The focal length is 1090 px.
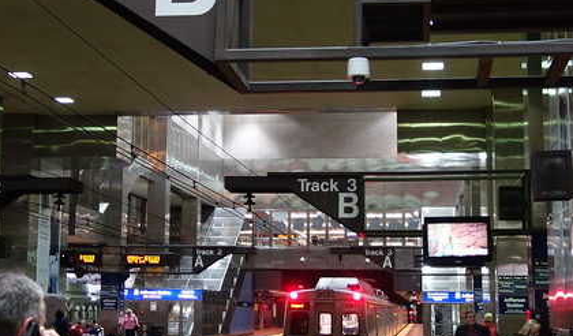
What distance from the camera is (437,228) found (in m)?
20.1

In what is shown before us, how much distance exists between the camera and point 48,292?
1111 inches

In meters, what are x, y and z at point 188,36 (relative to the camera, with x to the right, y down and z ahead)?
(-0.57, -0.77, 6.35)

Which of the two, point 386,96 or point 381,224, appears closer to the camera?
point 386,96

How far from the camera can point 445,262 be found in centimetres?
2044

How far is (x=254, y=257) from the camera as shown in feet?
171

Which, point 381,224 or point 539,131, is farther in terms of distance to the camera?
point 381,224

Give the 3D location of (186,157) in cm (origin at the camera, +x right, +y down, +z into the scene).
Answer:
(-383, -39, 4148)

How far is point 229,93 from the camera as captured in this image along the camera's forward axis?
24026mm

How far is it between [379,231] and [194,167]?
21.0 m

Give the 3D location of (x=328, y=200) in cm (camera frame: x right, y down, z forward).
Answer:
(75, 57, 1970)

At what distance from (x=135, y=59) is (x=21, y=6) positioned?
414cm

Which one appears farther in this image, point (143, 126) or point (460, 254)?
point (143, 126)

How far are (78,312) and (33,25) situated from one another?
2057cm

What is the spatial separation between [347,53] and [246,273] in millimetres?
46901

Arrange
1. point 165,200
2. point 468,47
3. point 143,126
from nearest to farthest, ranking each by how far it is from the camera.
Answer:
point 468,47, point 143,126, point 165,200

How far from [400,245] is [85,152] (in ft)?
75.7

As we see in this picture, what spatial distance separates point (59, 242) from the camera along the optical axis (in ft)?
100

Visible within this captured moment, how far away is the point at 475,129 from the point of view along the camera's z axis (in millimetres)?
25741

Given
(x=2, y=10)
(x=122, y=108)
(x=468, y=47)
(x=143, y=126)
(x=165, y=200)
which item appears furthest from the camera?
(x=165, y=200)

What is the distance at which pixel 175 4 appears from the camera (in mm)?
6404

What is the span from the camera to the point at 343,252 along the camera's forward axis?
131 ft

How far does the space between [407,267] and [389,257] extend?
13.9 feet
